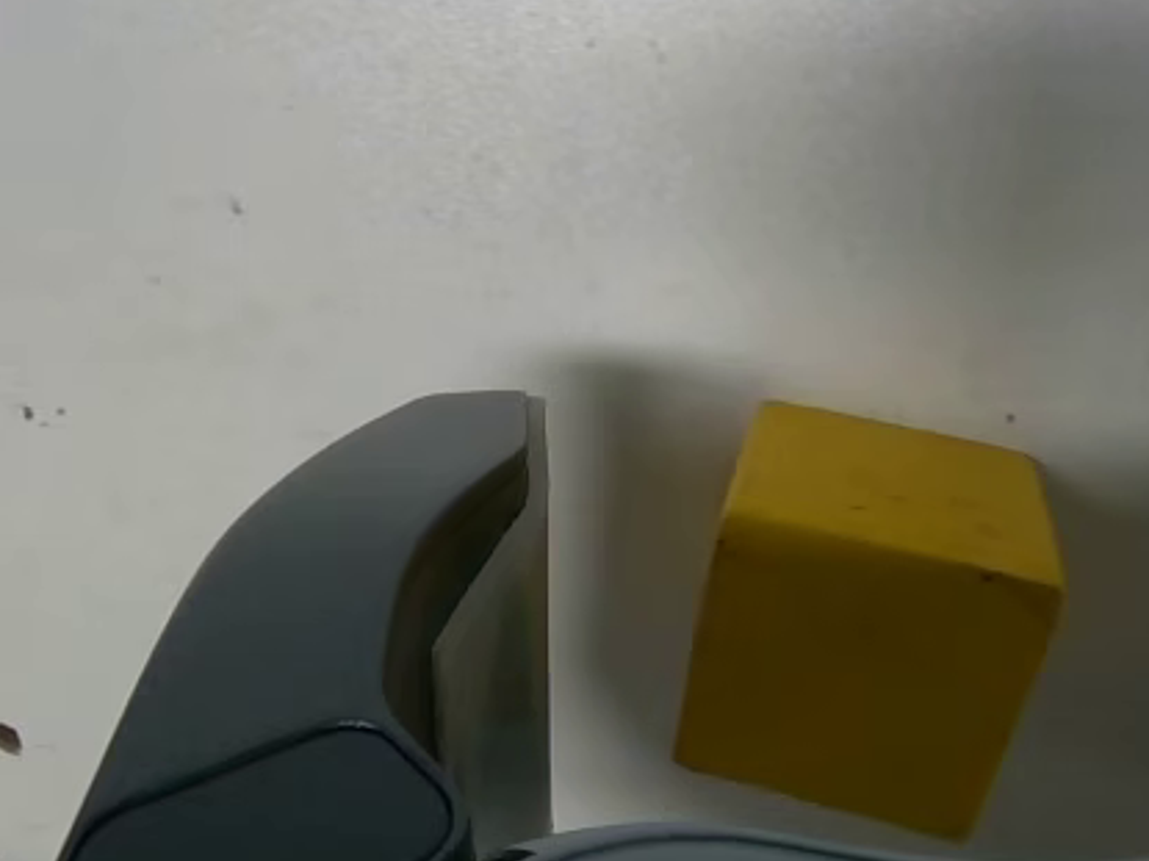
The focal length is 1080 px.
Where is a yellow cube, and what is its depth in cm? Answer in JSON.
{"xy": [865, 610], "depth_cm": 12.2}
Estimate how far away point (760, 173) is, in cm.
14.4
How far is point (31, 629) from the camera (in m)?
0.23
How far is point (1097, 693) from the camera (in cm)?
16.2
